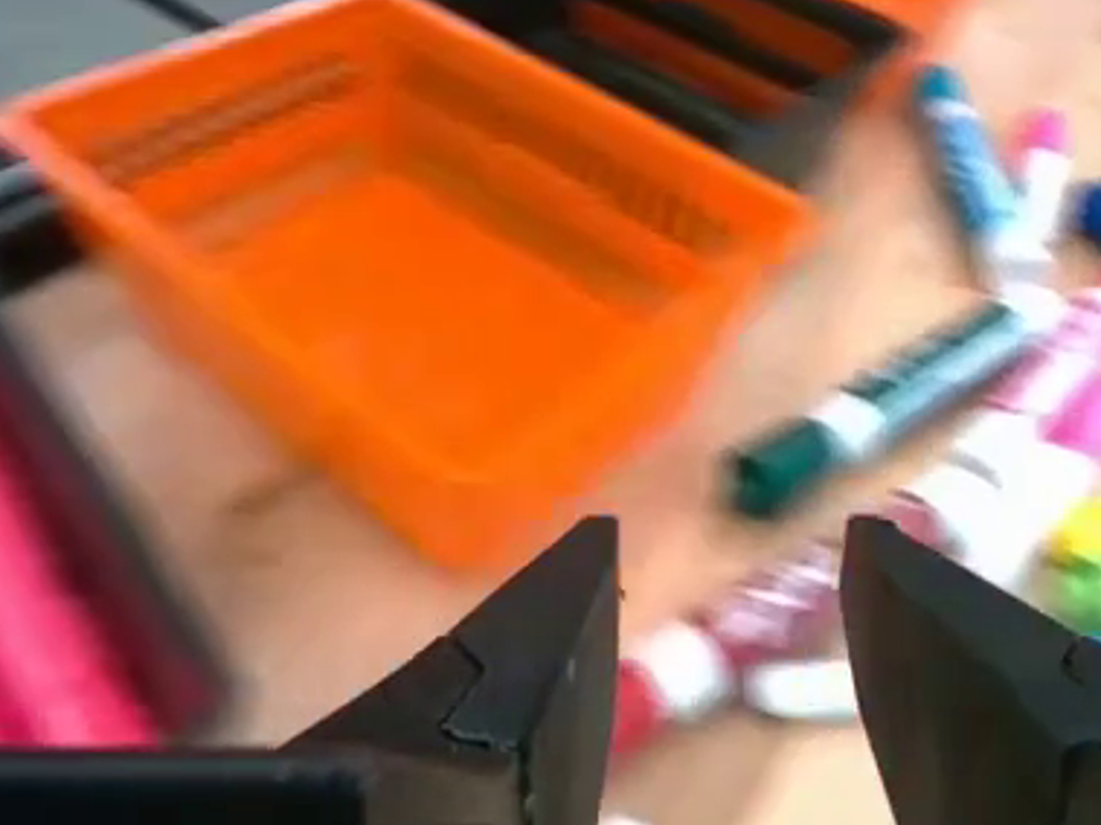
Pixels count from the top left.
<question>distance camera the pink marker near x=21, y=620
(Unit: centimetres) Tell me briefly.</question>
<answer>From the viewpoint of this photo, the pink marker near x=21, y=620 is 16.8 cm away.</answer>
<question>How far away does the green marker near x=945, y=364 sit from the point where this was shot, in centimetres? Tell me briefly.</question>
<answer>The depth of the green marker near x=945, y=364 is 24.6 cm.</answer>
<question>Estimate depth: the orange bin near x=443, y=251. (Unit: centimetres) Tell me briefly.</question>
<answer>The distance between the lens and the orange bin near x=443, y=251 is 27.3 cm.</answer>
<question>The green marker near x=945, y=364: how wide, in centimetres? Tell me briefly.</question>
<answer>The real width of the green marker near x=945, y=364 is roughly 1.8 cm.</answer>
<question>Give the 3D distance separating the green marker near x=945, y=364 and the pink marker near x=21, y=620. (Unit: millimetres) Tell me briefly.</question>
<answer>distance from the green marker near x=945, y=364 to the pink marker near x=21, y=620 is roughly 212 mm</answer>
